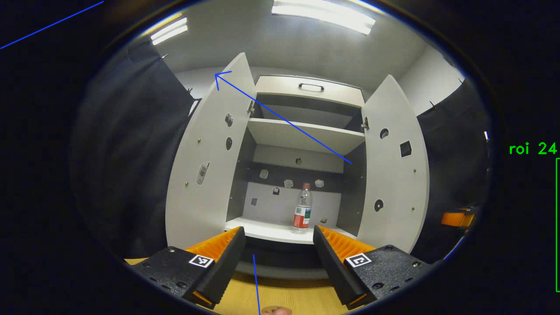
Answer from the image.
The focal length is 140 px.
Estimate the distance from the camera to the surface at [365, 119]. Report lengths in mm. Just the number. 449
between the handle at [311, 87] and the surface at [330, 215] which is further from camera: surface at [330, 215]
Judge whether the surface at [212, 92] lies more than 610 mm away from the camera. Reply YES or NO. NO
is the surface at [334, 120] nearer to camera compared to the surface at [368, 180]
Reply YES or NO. NO
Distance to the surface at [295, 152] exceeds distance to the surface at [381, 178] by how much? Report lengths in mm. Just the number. 401
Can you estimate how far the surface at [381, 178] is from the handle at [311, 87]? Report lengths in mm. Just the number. 486
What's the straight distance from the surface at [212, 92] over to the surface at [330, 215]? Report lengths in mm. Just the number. 767
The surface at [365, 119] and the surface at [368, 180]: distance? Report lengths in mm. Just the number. 266
